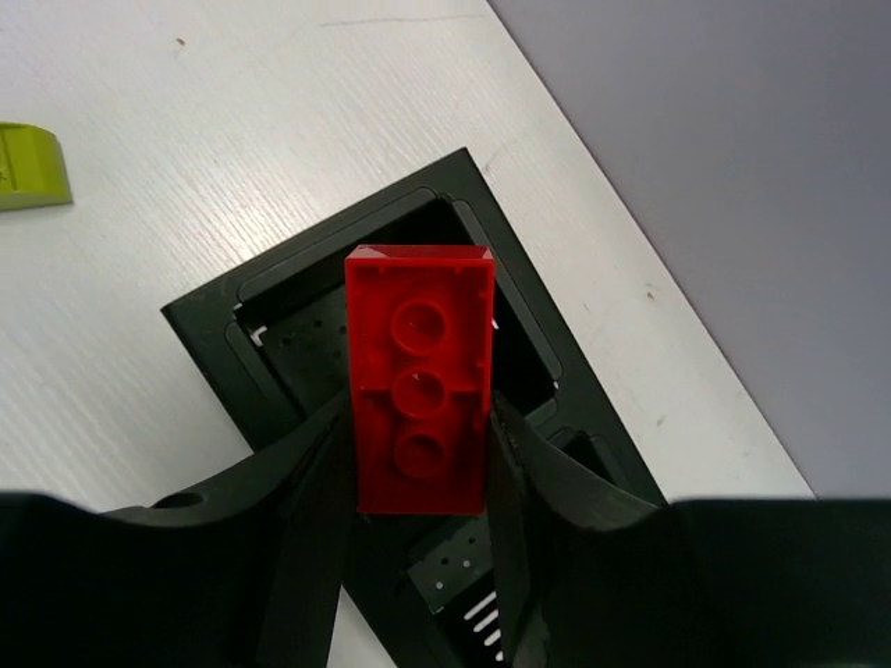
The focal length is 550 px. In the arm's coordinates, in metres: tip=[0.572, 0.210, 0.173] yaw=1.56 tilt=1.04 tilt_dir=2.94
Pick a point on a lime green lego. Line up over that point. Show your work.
Lime green lego: pixel (32, 166)
Going straight down, the gripper lands at: (422, 402)
Error right in the image ≈ -0.144 m
Error up in the image ≈ 0.101 m
Image right, in the arm's axes = (cos(yaw), sin(yaw)) = (cos(1.56), sin(1.56)) = (0.011, 1.000)
Image up, in the arm's axes = (-sin(yaw), cos(yaw)) = (-1.000, 0.011)
Move = error right × image right + error up × image up = -0.144 × (0.011, 1.000) + 0.101 × (-1.000, 0.011) = (-0.103, -0.143) m
Goal = tip + move = (0.572, 0.210) + (-0.103, -0.143) = (0.469, 0.067) m
Distance to move = √((-0.103)² + (-0.143)²) = 0.176 m
Lined up before the move (within 0.02 m)? 0.176 ≥ 0.02, so no
